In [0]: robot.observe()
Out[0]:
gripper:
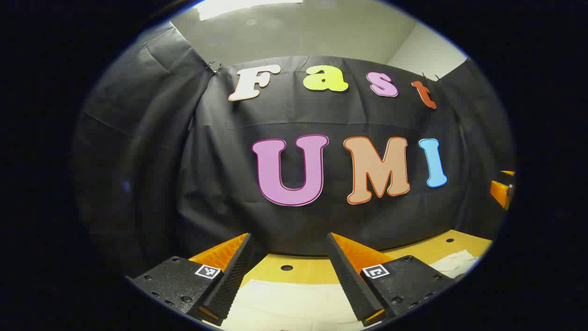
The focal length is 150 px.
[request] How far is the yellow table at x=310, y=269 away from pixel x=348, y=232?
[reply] Best guess: 24.2 cm.
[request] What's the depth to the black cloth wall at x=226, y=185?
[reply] Its depth is about 61.2 cm.
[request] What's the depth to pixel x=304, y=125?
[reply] I'd estimate 61.4 cm.
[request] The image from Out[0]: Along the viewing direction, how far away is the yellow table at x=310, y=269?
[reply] It's 47.5 cm away.
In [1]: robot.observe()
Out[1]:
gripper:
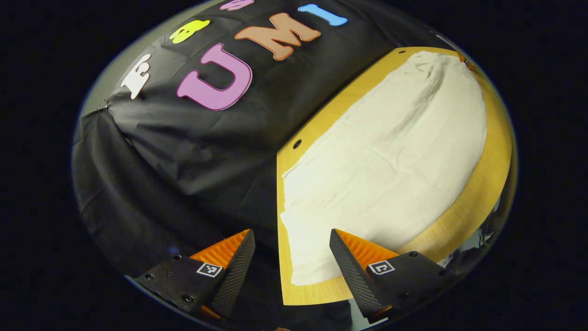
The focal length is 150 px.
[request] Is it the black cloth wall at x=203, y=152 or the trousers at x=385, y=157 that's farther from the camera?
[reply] It's the black cloth wall.
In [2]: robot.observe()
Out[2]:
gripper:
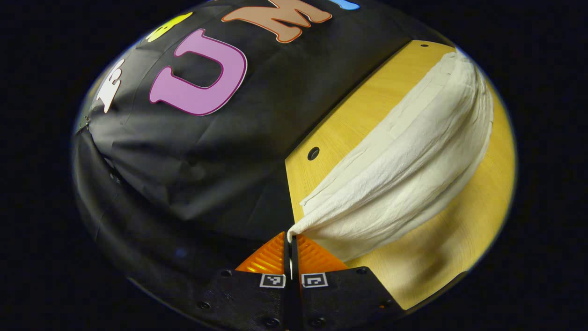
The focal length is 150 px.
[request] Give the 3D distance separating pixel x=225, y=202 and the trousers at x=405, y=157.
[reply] That's roughly 61.2 cm.
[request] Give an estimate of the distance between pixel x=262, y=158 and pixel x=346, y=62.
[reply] 53.2 cm
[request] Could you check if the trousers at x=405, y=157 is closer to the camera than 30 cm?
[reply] Yes
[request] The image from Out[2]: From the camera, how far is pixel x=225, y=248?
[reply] It's roughly 52.0 cm from the lens.
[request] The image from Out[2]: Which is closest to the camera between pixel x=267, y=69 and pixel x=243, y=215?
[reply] That's pixel x=267, y=69.
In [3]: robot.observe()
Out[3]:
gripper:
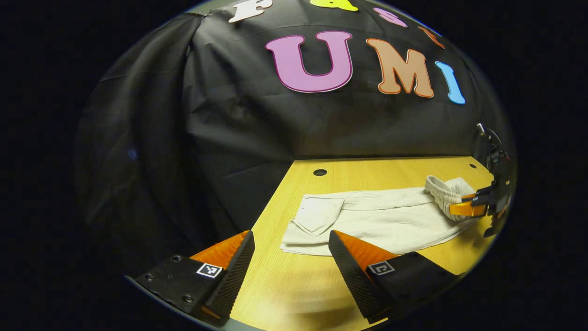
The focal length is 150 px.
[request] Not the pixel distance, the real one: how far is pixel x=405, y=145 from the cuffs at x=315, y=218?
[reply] Estimated: 54.3 cm.
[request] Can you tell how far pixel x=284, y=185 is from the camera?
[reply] Maybe 51.4 cm.
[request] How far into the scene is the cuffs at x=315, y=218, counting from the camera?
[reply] I'd say 33.5 cm.
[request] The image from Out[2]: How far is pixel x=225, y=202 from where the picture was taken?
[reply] Somewhere near 55.4 cm.
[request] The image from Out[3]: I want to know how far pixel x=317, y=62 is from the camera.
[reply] Looks like 40.3 cm.
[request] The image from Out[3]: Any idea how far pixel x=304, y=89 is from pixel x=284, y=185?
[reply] My estimate is 39.4 cm.
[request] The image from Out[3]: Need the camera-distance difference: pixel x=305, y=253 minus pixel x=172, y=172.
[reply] Around -24.3 cm, I think.
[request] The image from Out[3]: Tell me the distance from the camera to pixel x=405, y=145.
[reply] Estimated at 52.6 cm.
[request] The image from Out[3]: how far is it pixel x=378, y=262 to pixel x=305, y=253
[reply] About 21.1 cm.
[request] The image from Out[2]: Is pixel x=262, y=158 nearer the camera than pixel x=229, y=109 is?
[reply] No
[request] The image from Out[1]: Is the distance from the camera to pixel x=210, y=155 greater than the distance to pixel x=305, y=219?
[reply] Yes
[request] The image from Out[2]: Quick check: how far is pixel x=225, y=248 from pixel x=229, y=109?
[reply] About 63.7 cm apart.
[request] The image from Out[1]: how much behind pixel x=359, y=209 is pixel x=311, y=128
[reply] I'd say 40.2 cm.
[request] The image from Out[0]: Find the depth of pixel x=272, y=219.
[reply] About 59.2 cm.
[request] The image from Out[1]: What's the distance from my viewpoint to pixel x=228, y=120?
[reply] It's roughly 58.3 cm from the lens.
